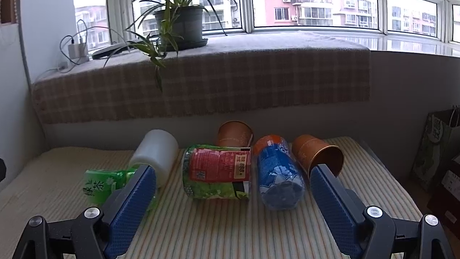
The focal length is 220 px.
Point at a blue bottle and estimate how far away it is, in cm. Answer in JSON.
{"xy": [279, 178], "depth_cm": 27.5}
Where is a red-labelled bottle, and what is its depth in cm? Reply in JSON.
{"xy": [218, 171], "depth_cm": 29.1}
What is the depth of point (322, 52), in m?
0.445
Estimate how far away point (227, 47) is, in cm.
48.8
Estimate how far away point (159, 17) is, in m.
0.541
